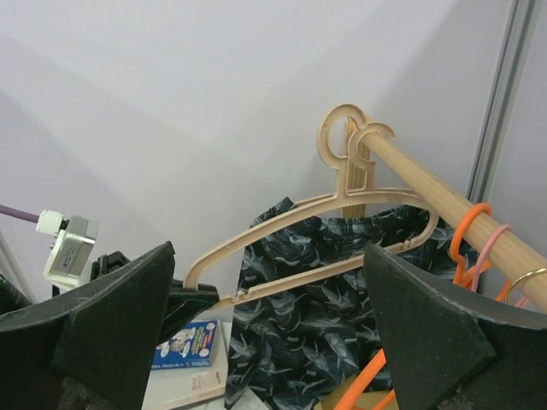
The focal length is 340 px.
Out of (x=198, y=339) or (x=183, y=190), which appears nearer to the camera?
(x=183, y=190)

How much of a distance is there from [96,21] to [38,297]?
2.757 ft

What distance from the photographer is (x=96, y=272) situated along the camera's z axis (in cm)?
31.0

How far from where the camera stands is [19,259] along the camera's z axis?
37.28 inches

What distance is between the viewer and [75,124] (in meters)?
0.721

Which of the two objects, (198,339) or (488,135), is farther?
(198,339)

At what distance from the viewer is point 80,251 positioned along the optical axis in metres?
0.285

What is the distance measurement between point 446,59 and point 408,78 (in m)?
0.068

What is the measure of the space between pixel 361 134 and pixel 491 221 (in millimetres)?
281

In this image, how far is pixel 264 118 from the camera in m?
0.663

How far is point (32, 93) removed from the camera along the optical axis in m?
0.699

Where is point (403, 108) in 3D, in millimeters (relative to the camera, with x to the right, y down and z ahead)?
(248, -182, 625)

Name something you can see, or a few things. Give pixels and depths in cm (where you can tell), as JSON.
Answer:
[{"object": "hanger", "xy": [316, 205]}, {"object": "wooden rod", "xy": [427, 188], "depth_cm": 36.0}, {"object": "blue booklet", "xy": [184, 342], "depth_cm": 84.0}]

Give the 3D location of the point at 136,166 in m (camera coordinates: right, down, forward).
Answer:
(-0.307, -0.088, 0.753)

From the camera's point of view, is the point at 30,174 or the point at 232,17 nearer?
the point at 232,17

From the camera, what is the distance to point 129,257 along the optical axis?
2.909ft

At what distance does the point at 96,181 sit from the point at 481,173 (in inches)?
33.00

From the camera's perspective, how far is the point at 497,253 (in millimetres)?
255
